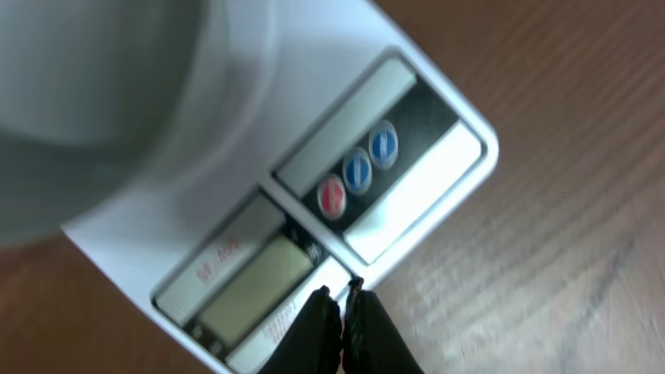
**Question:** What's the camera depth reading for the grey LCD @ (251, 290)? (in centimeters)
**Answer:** Around 16.3 cm.

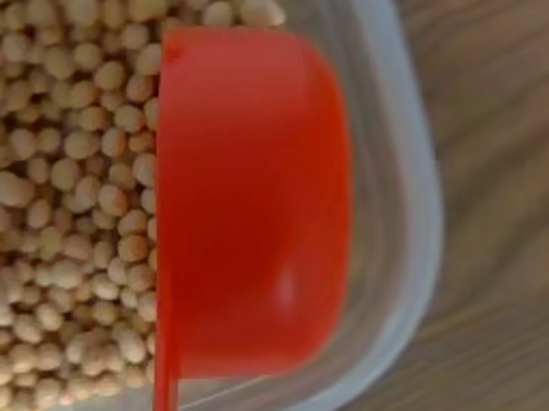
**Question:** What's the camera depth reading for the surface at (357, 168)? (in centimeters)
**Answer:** Around 15.1 cm.

